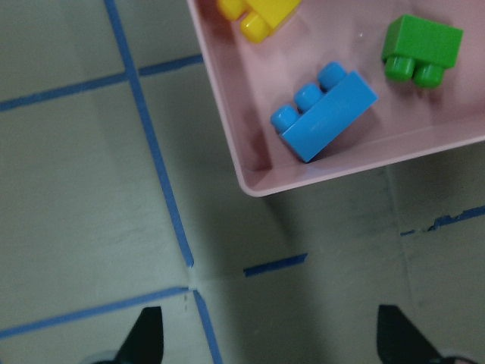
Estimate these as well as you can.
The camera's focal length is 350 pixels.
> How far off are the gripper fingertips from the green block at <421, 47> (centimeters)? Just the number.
30.2
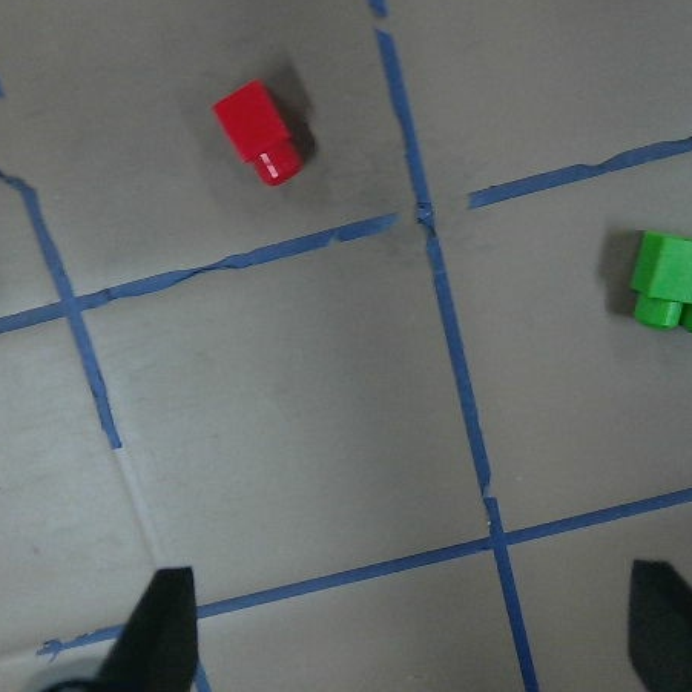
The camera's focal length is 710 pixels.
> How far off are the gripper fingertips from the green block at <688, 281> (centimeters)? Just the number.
34.0
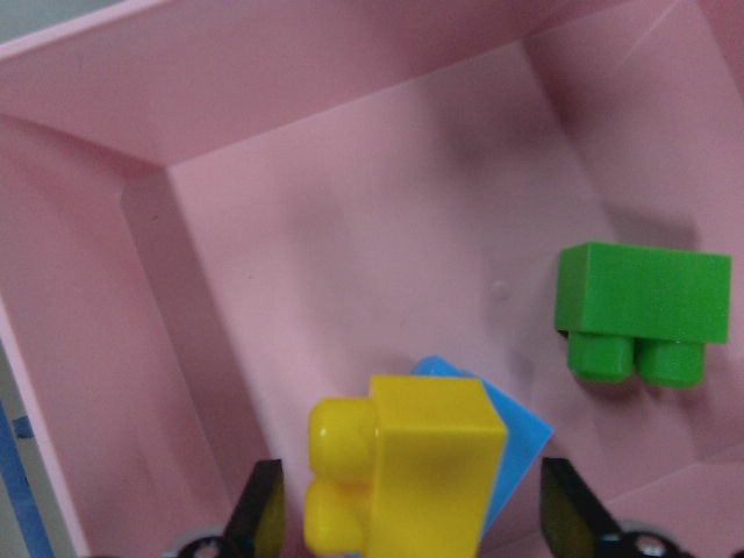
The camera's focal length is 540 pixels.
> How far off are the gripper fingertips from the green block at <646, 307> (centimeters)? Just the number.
12.9
